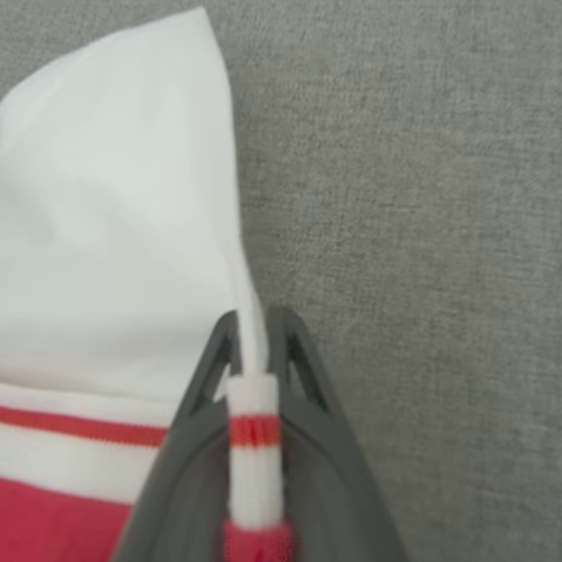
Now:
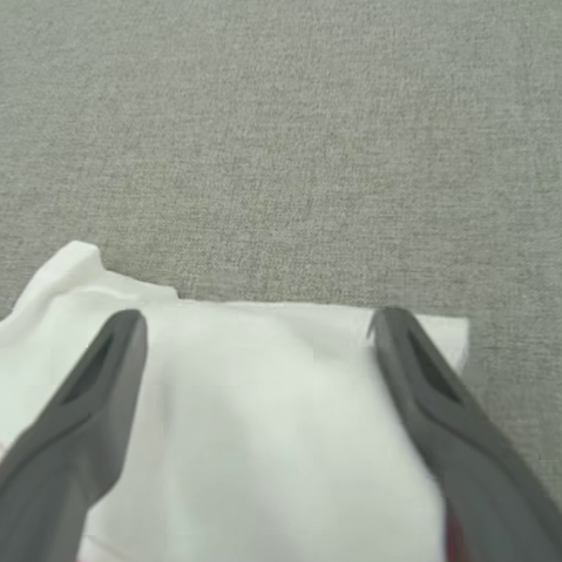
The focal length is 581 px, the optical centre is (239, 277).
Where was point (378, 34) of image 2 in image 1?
[322, 194]
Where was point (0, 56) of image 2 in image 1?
out of view
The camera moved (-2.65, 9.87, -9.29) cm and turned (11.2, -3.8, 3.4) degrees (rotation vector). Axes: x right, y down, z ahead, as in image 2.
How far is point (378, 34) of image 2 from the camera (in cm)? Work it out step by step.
Same point in image 1: (322, 194)
Lens distortion: small
Without the rotation = (322, 194) rotated by (-11.2, 3.8, -3.4) degrees = (359, 302)
Parallax in y = 302 - 34 = 268 px
Pixels from centre = 302 - 277 = 25 px
Depth = (focal length * move down - pixels from centre * move ahead) / parallax = (581 * 9.87 - 25 * (-9.29)) / 268 = (5734.47 - (-232.25)) / 268 = 5966.72 / 268 = 22.3 cm
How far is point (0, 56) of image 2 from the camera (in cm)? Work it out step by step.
Same point in image 1: out of view, so can't triangulate
Depth: about 26.9 cm
